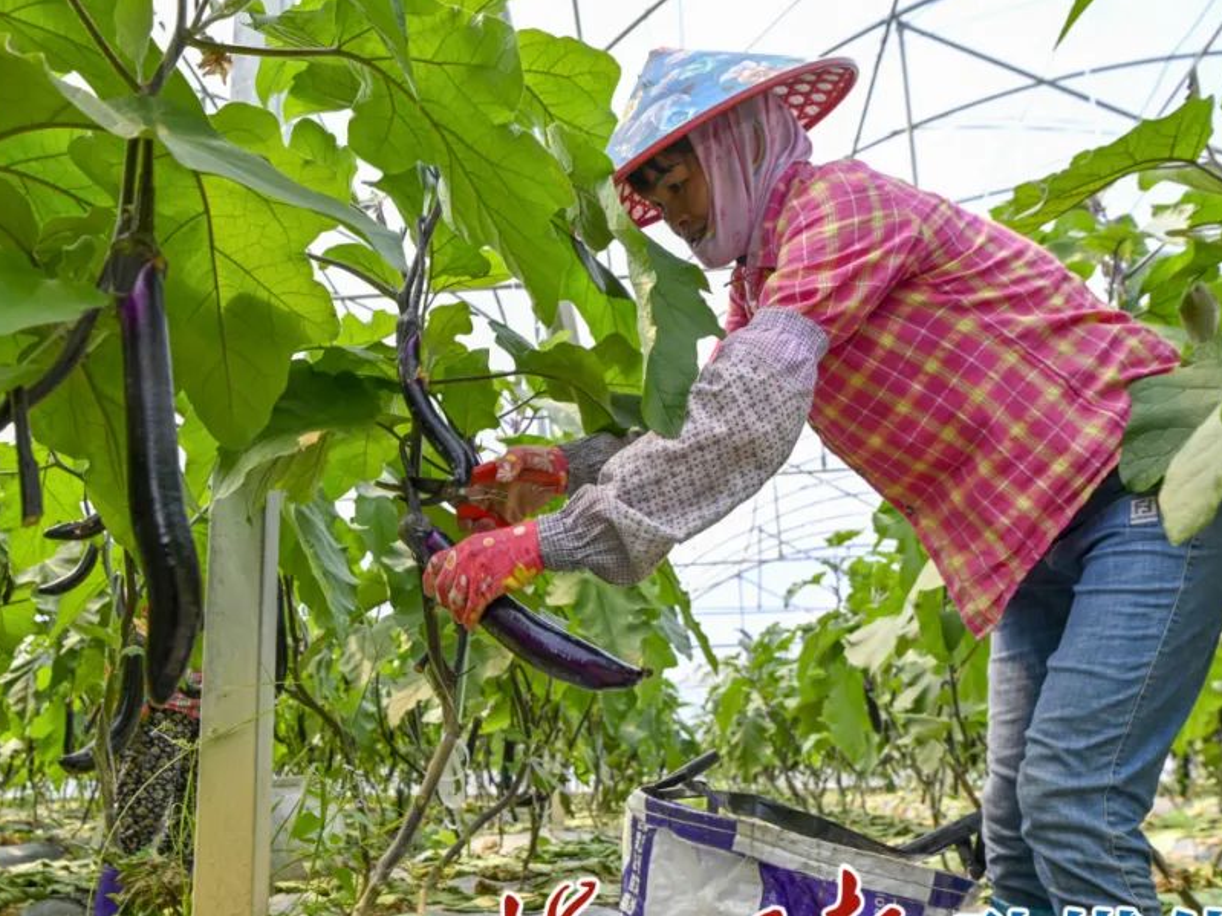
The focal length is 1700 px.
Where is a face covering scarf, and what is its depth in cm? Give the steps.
Position in the image: (744, 172)
Edges: (713, 268), (770, 94)
Span in pixels = √((770 − 713)² + (268 − 94)²) = 183 px
Actual span ≈ 23.7 cm
Depth = focal length × actual span ÷ span in pixels = 1700 × 23.7 ÷ 183 = 220.2 cm
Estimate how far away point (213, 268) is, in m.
1.647
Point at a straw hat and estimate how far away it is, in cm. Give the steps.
Position in the image: (707, 97)
Edges: (611, 141), (848, 61)
Span in pixels = √((848 − 611)² + (141 − 61)²) = 250 px
Actual span ≈ 32.2 cm
Depth = focal length × actual span ÷ span in pixels = 1700 × 32.2 ÷ 250 = 219.0 cm
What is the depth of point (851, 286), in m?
2.034
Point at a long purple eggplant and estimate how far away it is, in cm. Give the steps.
Position in the image: (158, 485)
Edges: (141, 268), (167, 701)
Span in pixels = √((167 − 141)² + (701 − 268)²) = 434 px
Actual span ≈ 34.0 cm
Depth = focal length × actual span ÷ span in pixels = 1700 × 34.0 ÷ 434 = 133.2 cm
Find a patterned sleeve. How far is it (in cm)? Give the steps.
Position in the image: (695, 458)
Edges: (549, 566), (823, 335)
Span in pixels = √((823 − 549)² + (566 − 335)²) = 358 px
Actual span ≈ 40.5 cm
Depth = focal length × actual span ÷ span in pixels = 1700 × 40.5 ÷ 358 = 192.3 cm
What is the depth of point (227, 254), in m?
1.645
